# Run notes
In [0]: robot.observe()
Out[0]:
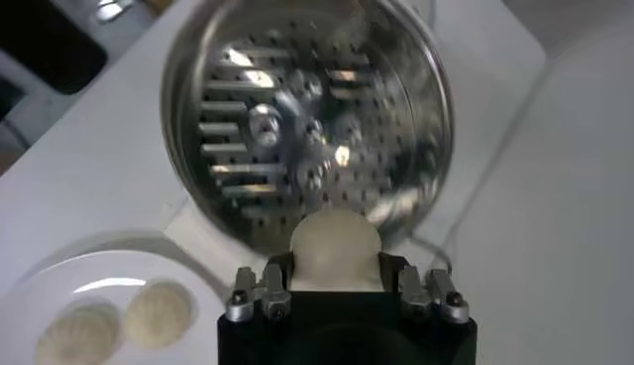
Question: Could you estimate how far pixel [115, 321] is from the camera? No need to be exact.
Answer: Close to 44 centimeters.

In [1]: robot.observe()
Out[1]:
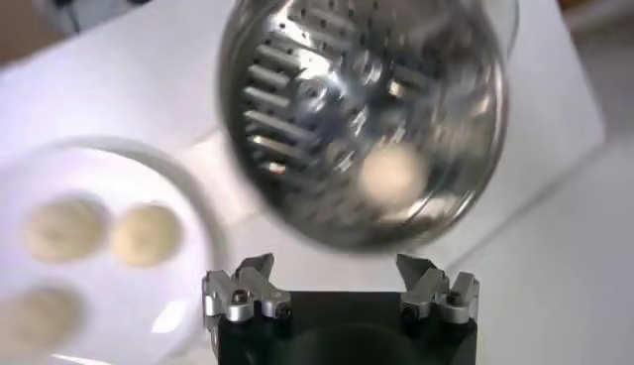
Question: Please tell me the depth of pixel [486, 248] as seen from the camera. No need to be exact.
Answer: The camera is 58 centimeters from pixel [486, 248].

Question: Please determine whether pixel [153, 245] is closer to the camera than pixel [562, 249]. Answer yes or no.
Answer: yes

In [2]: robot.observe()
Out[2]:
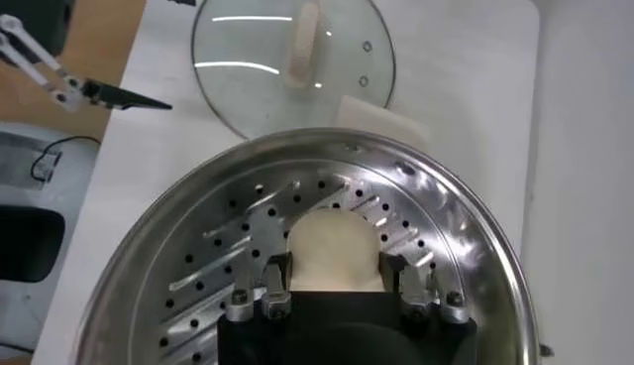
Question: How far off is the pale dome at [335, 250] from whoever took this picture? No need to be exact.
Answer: 23 centimeters from the camera.

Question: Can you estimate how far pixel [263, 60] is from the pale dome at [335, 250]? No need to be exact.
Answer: Roughly 31 centimeters in a straight line.

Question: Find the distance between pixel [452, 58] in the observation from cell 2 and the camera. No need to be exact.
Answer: The camera is 50 centimeters from pixel [452, 58] in the observation from cell 2.

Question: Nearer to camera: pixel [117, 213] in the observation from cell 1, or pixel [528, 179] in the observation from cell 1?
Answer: It's pixel [117, 213] in the observation from cell 1.

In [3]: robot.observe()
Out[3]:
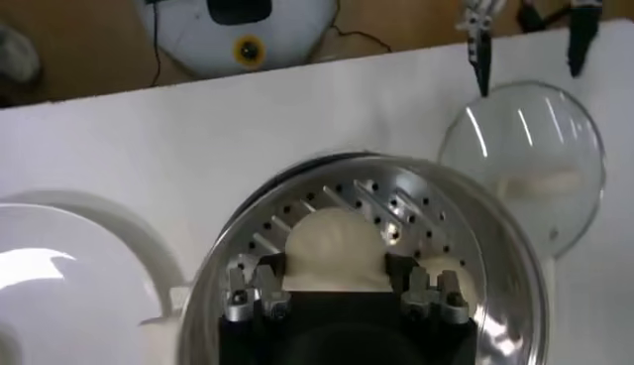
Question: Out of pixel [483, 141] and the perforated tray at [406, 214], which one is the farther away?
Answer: Pixel [483, 141] lies farther out.

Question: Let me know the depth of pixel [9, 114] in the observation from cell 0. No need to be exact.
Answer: About 83 centimeters.

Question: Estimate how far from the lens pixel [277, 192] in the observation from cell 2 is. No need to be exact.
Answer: Somewhere near 27 centimeters.

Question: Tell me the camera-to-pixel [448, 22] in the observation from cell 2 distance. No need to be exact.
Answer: I'd estimate 51 centimeters.

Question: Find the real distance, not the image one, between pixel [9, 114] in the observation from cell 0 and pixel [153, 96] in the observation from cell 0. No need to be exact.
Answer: Best guess: 66 centimeters.

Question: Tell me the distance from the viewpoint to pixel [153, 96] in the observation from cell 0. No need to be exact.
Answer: Looks like 47 centimeters.

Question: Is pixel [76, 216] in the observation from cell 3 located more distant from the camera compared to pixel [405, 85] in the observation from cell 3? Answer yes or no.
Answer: no

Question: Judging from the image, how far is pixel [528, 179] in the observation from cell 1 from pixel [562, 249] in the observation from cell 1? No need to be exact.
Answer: Roughly 16 centimeters.

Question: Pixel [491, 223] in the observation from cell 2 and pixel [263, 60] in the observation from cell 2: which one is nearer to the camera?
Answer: That would be pixel [491, 223] in the observation from cell 2.

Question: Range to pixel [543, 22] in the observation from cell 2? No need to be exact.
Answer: The camera is 55 centimeters from pixel [543, 22] in the observation from cell 2.

